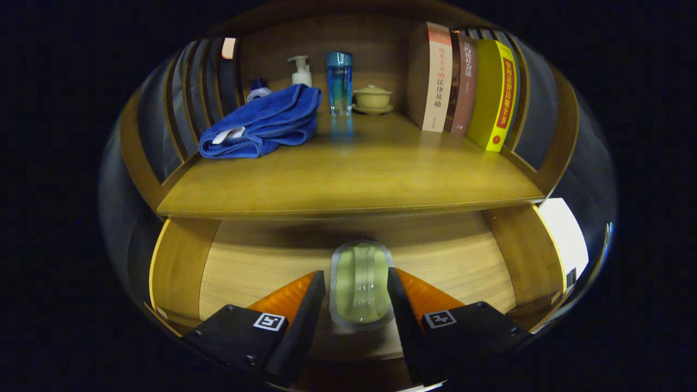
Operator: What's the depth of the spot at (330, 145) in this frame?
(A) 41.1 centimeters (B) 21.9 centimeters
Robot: B
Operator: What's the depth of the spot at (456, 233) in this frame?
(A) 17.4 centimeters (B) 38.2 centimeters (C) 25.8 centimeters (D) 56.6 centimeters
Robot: C
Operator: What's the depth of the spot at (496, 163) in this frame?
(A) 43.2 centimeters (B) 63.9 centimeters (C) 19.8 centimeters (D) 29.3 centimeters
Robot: C
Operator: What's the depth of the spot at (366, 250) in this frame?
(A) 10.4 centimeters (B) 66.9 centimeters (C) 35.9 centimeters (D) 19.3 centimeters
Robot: D
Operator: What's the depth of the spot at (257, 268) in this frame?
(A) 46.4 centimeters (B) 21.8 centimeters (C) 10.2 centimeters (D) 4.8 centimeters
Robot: B
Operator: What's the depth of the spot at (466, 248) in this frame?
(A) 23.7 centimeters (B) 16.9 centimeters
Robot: A
